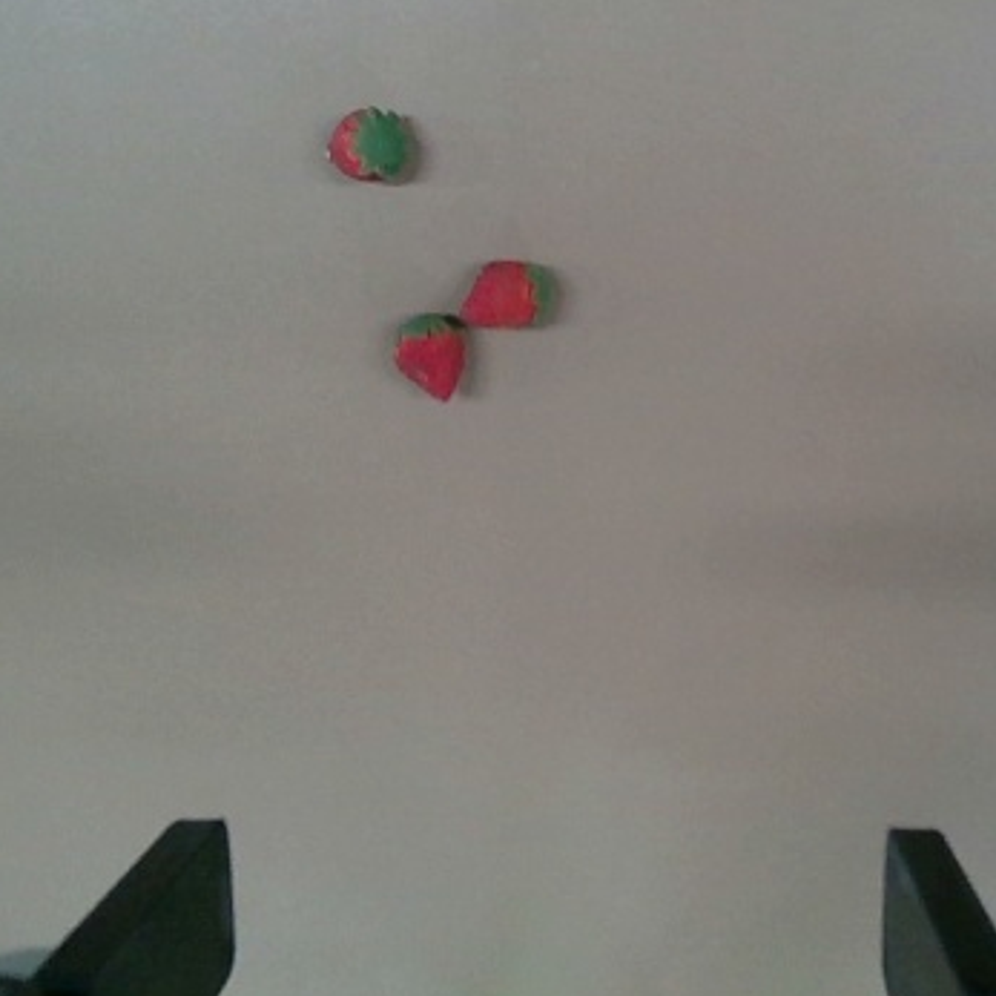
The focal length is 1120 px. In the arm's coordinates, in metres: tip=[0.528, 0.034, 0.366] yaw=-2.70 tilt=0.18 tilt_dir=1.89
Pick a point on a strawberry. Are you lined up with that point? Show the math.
Strawberry: pixel (434, 340)
Spot straight below the gripper: (626, 343)
Offset right in the picture ≈ -0.085 m
Offset up in the picture ≈ 0.008 m
Picture right, in the arm's axes = (cos(yaw), sin(yaw)) = (cos(-2.70), sin(-2.70)) = (-0.904, -0.427)
Picture up, in the arm's axes = (-sin(yaw), cos(yaw)) = (0.427, -0.904)
Move = offset right * picture right + offset up * picture up = -0.085 * (-0.904, -0.427) + 0.008 * (0.427, -0.904) = (0.080, 0.029) m
Goal = tip + move = (0.528, 0.034) + (0.080, 0.029) = (0.608, 0.063) m
Length of the move = sqrt(0.080^2 + 0.029^2) = 0.085 m
Lined up (within 0.02 m)? 0.085 >= 0.02, so no
